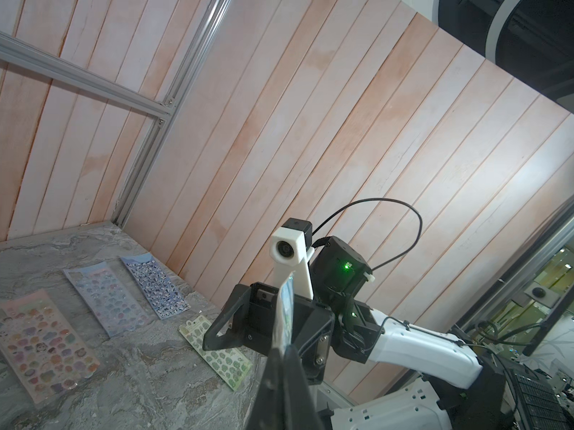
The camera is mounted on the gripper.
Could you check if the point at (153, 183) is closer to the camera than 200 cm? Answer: Yep.
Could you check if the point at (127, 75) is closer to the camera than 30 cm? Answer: Nope.
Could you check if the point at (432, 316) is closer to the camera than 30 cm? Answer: Nope.
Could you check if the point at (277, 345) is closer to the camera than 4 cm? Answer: Nope.
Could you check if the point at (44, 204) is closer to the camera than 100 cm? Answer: Yep.
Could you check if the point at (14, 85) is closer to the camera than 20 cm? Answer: Nope.
